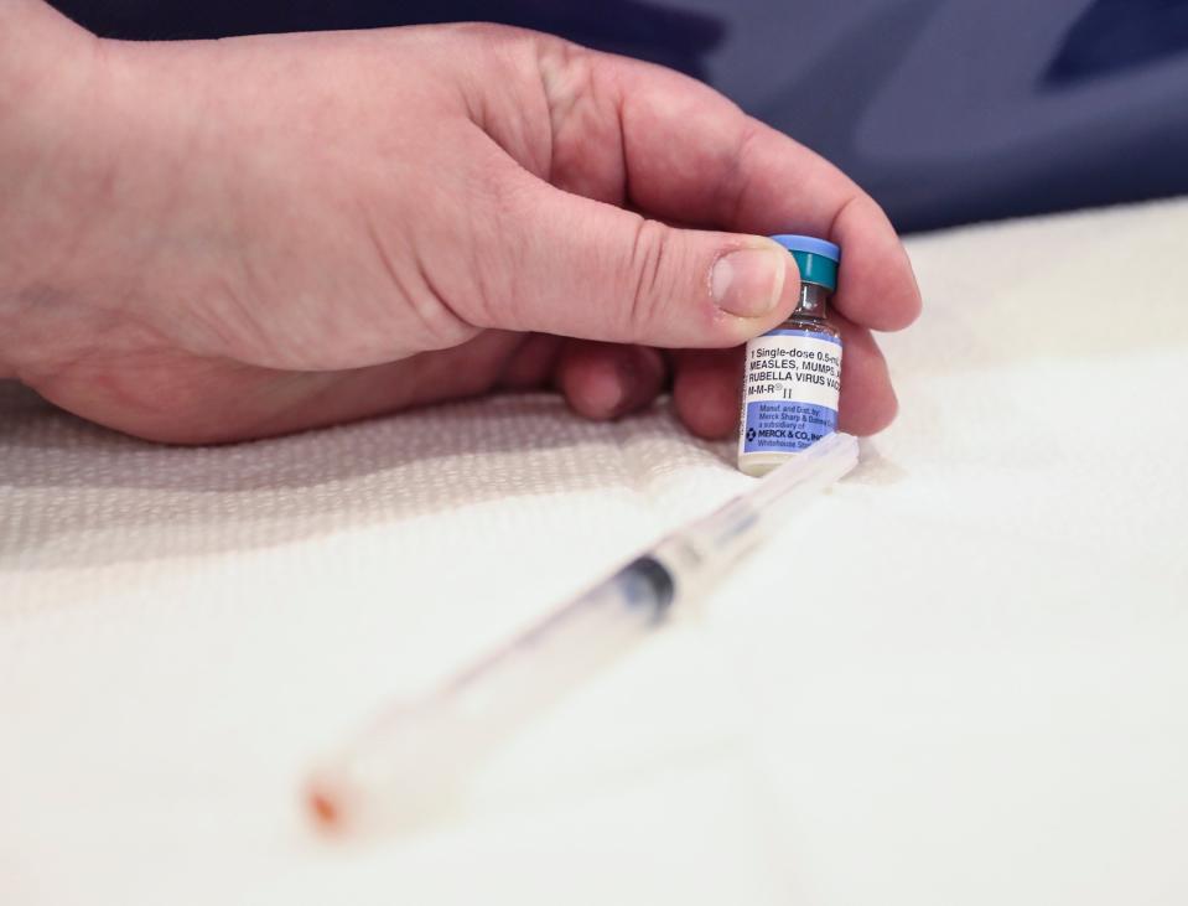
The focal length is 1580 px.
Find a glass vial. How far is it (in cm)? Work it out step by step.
Position in the image: (793, 367)
Edge pixels: (768, 471), (823, 241)
Size in the image = sqrt((823 - 768)^2 + (471 - 241)^2) = 236 px
Real size ≈ 4.0 cm
Depth = focal length * real size / size in the image = 1580 * 4.0 / 236 = 26.8 cm
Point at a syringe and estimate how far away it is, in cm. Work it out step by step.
Position in the image: (550, 657)
Edge pixels: (320, 821), (855, 441)
Size in the image = sqrt((855 - 320)^2 + (821 - 441)^2) = 656 px
Real size ≈ 8.5 cm
Depth = focal length * real size / size in the image = 1580 * 8.5 / 656 = 20.5 cm
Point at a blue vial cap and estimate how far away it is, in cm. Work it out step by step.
Position in the image: (813, 258)
Edge pixels: (782, 233), (836, 279)
Size in the image = sqrt((836 - 782)^2 + (279 - 233)^2) = 71 px
Real size ≈ 1.2 cm
Depth = focal length * real size / size in the image = 1580 * 1.2 / 71 = 26.7 cm
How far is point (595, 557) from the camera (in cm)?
23.6
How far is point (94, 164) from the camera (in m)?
0.244
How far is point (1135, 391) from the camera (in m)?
0.297
